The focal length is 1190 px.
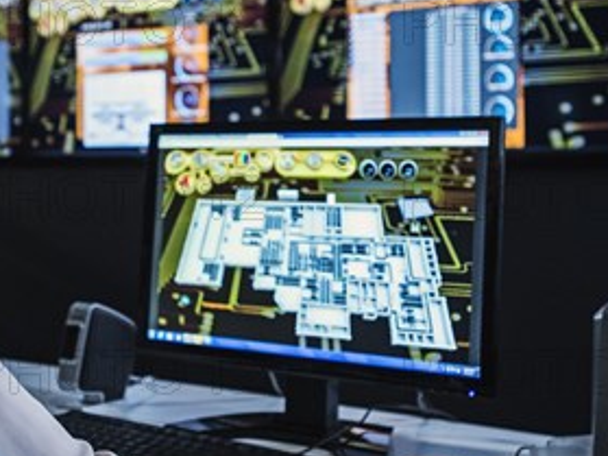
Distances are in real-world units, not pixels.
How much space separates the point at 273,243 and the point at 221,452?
350mm

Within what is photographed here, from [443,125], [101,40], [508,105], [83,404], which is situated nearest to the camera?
[443,125]

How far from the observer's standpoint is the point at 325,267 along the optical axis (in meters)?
1.70

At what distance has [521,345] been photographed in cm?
264

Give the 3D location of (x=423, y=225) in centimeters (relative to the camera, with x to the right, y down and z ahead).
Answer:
(16, 0, 162)

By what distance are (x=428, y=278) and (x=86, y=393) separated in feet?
2.23

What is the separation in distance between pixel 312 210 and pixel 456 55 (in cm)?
93

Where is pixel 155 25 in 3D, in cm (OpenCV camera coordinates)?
(-38, -52, 301)

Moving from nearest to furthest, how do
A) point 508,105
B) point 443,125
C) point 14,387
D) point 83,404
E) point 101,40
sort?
point 14,387 → point 443,125 → point 83,404 → point 508,105 → point 101,40

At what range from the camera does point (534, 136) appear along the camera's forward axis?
248 centimetres

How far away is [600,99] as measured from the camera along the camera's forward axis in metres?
2.41

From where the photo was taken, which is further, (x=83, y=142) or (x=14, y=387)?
(x=83, y=142)

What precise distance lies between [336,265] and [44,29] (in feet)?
5.83

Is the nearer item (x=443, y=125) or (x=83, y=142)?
(x=443, y=125)

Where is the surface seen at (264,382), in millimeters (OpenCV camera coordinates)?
(-83, 321, 2517)

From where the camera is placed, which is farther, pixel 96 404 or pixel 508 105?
pixel 508 105

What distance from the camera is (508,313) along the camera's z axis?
266 centimetres

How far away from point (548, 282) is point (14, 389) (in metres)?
1.76

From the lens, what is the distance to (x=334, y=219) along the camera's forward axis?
66.8 inches

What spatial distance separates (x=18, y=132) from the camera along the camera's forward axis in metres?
3.25

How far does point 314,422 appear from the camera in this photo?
1815 mm

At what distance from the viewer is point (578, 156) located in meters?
2.44

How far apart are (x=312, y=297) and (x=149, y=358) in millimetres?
1242
